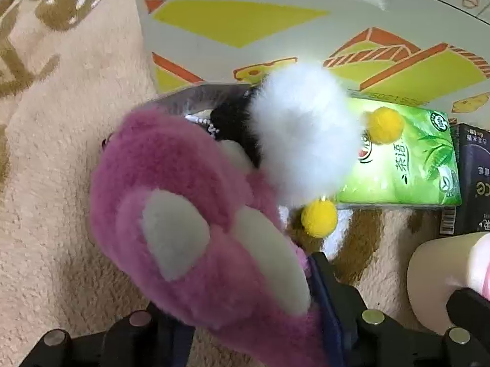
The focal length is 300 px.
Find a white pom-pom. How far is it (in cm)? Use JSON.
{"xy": [307, 130], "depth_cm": 10.6}
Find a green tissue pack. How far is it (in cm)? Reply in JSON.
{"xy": [414, 169], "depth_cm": 12.6}
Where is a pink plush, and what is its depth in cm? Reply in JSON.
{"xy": [183, 213], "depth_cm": 6.8}
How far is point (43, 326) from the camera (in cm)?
10.8
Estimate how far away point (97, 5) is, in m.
0.175
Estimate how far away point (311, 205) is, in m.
0.124
